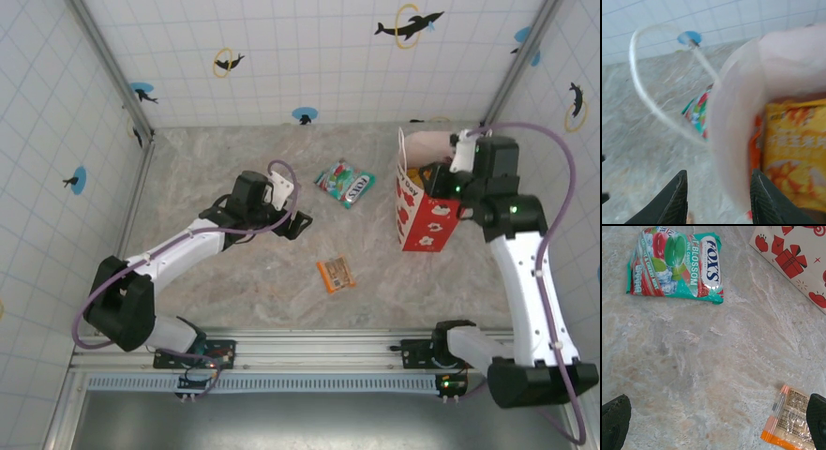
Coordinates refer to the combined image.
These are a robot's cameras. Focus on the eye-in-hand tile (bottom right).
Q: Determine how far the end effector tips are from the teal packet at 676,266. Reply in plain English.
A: 238mm.
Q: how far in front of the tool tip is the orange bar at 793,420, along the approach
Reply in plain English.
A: Around 92mm forward.
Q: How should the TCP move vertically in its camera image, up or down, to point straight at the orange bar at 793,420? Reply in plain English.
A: Down, toward the orange bar at 793,420.
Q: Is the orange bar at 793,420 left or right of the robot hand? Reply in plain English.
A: Pretty sure it's right.
